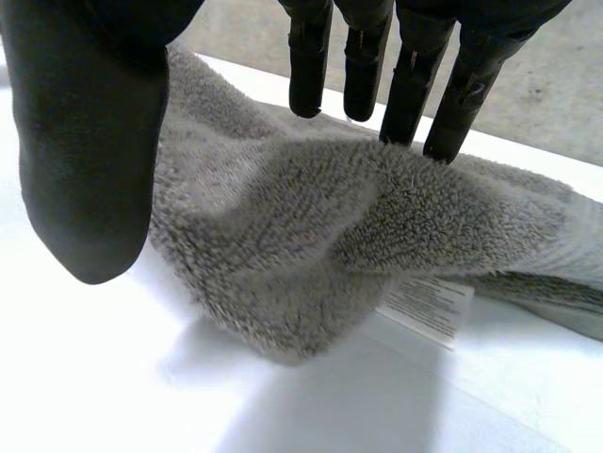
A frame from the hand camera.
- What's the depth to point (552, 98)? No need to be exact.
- 54 centimeters
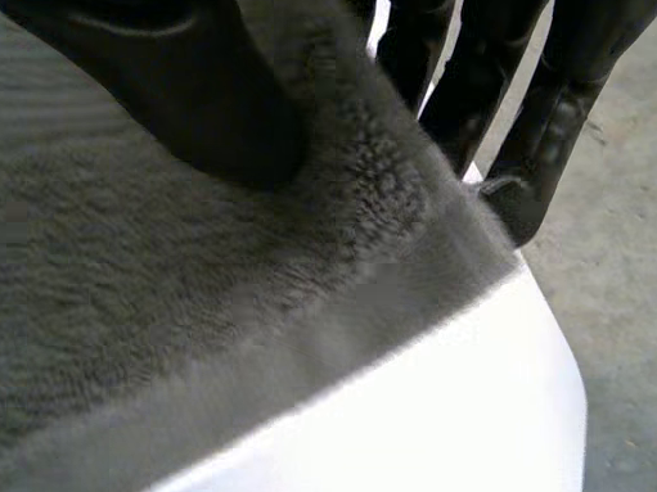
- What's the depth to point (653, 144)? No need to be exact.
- 42 centimeters
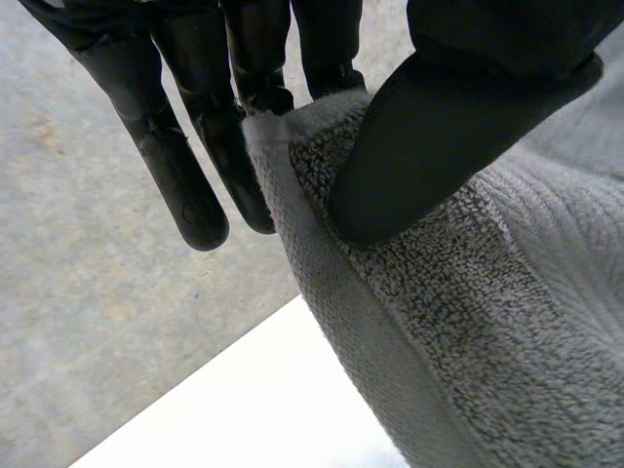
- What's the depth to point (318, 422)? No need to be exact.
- 37 centimeters
